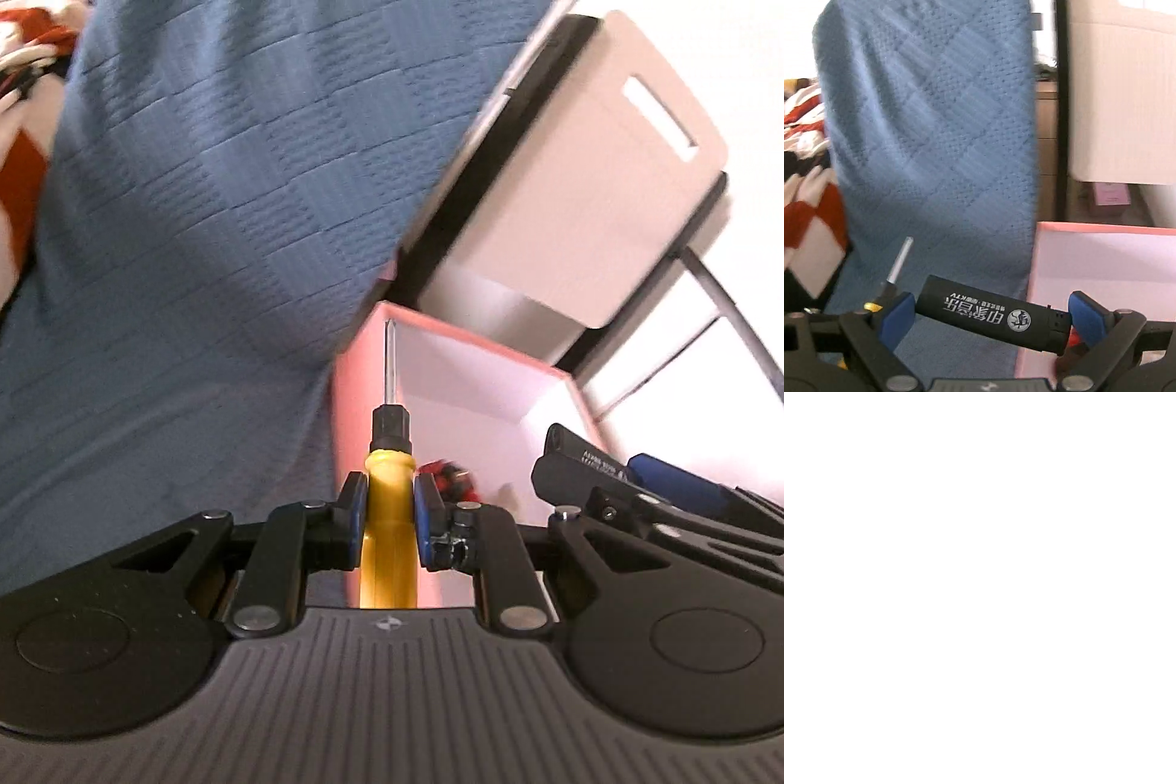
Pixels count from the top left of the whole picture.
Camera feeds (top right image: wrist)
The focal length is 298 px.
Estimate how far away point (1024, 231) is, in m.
0.445
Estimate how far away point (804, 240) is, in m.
0.432
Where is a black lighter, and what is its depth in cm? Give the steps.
Location: (993, 318)
Opposite edges: (987, 337), (999, 295)
Apparent span = sqrt((999 - 987)**2 + (337 - 295)**2) = 44 px
True span ~ 1.8 cm
Depth = focal length * true span / apparent span = 298 * 1.8 / 44 = 12.2 cm
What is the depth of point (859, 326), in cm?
7.8
